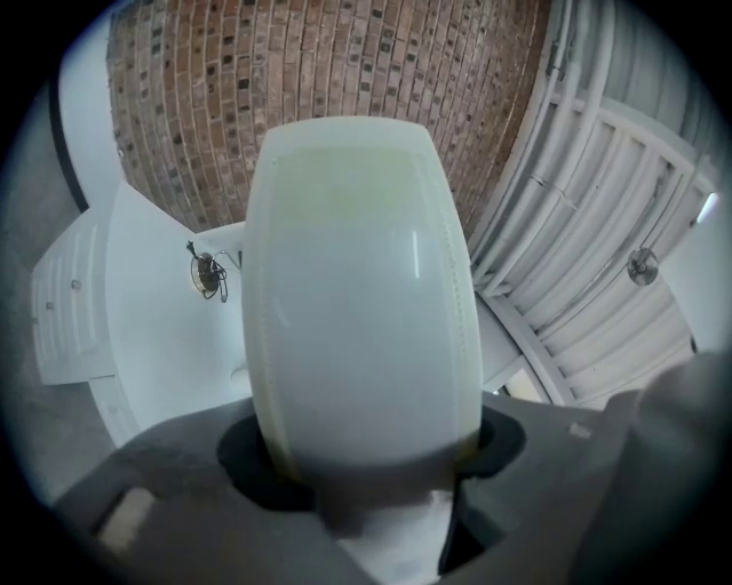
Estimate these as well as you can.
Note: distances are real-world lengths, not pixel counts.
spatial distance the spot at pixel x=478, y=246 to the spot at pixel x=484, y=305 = 58.8 cm
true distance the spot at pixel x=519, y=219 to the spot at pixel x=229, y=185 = 163.7 cm
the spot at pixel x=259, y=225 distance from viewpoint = 6.4 cm
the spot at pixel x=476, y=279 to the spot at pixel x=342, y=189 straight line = 158.1 cm
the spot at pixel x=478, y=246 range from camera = 126.9 cm
